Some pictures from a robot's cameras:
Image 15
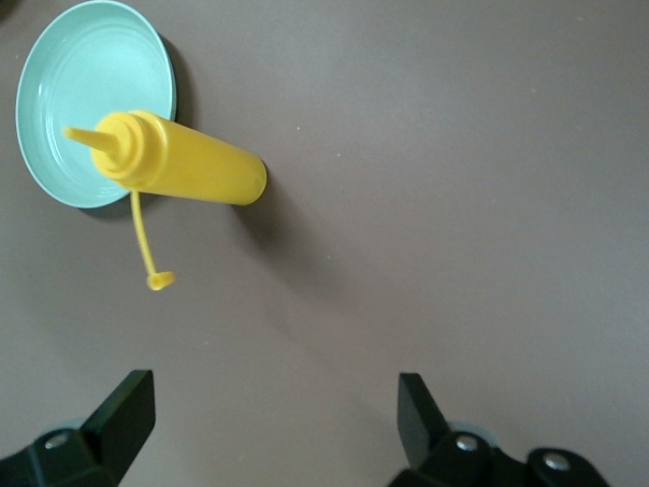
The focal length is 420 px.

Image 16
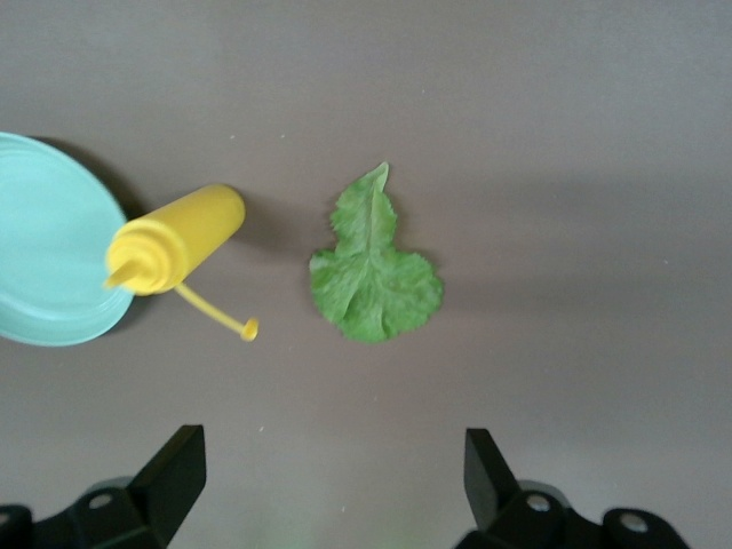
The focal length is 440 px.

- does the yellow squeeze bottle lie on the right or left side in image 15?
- Left
